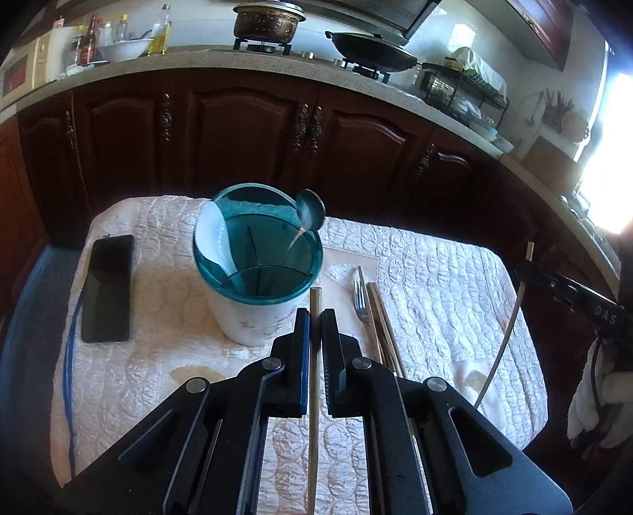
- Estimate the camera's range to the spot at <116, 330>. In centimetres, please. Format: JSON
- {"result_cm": 21.2}
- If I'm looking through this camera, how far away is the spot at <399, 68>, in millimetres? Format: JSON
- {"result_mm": 657}
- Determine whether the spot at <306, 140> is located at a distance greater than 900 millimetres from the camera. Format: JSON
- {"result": false}
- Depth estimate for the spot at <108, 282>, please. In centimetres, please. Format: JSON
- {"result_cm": 24.0}
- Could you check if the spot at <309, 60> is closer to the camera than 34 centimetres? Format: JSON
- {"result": false}
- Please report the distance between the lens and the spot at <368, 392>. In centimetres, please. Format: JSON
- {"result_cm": 6.7}
